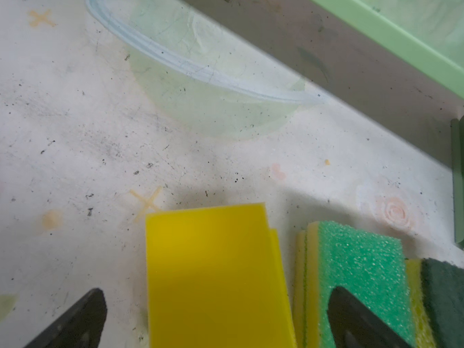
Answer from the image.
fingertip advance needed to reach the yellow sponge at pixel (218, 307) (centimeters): 1.7
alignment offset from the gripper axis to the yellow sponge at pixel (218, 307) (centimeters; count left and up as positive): (-0.1, -2.6)
